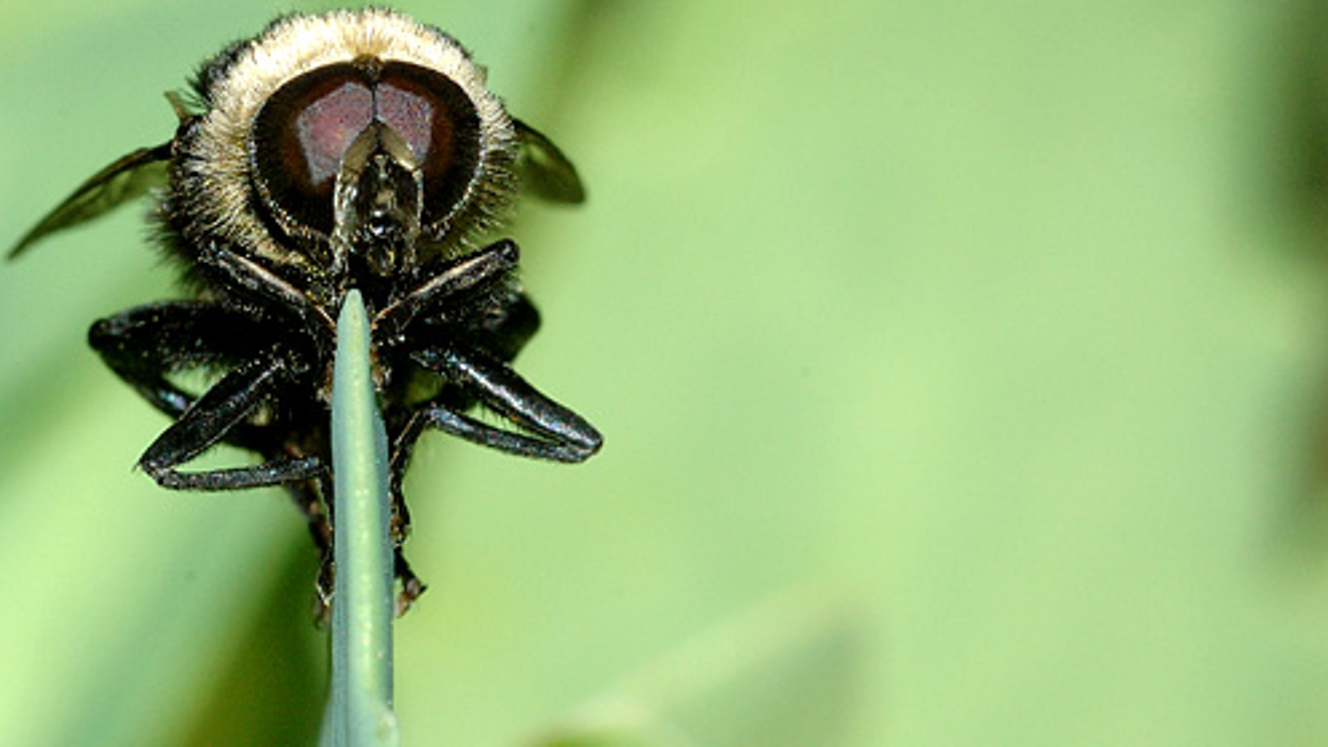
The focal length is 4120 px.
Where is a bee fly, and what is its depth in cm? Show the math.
Position in the image: (322, 228)
Opposite edges: (322, 614), (354, 9)
Apparent size = sqrt((354 - 322)^2 + (614 - 9)^2) = 606 px
Real size ≈ 1.4 cm
Depth = focal length * real size / apparent size = 4120 * 1.4 / 606 = 9.5 cm
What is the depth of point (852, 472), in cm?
12.0
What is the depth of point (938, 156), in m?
0.13
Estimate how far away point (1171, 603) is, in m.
0.12
